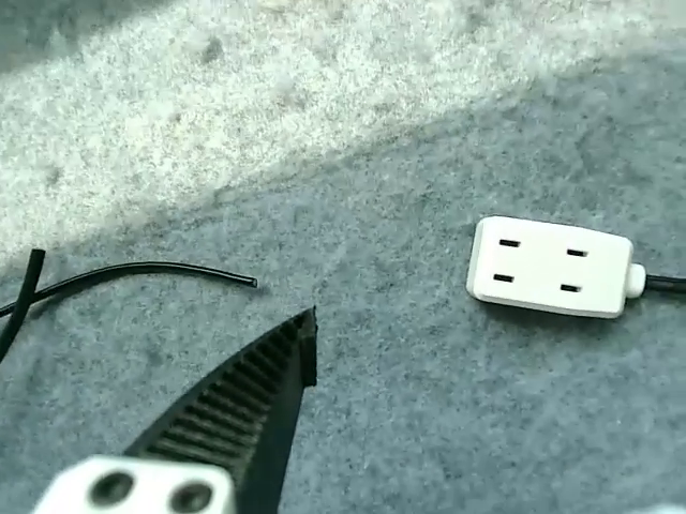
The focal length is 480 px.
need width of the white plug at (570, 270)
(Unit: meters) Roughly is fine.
Looks like 0.03 meters.
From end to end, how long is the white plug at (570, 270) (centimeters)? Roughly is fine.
My estimate is 6 centimeters.
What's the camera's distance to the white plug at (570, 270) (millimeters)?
Around 163 millimeters.
